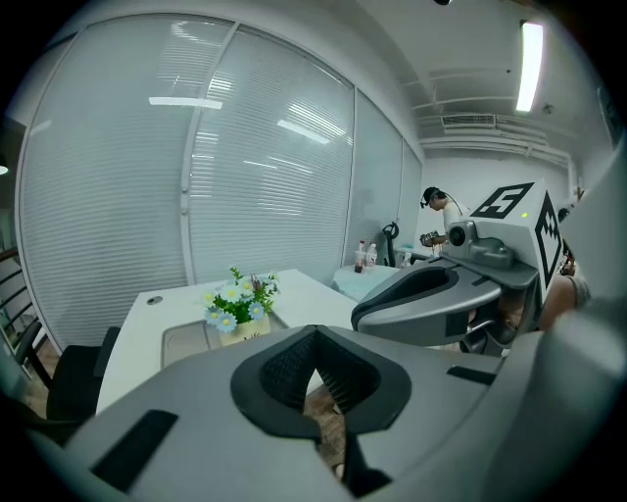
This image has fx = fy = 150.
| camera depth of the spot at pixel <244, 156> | 26 in. |
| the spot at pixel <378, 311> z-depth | 4 in. |
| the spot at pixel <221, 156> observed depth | 23 in. |
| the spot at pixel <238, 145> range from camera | 24 in. |
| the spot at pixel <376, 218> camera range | 60 in. |
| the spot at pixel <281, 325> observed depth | 15 in. |
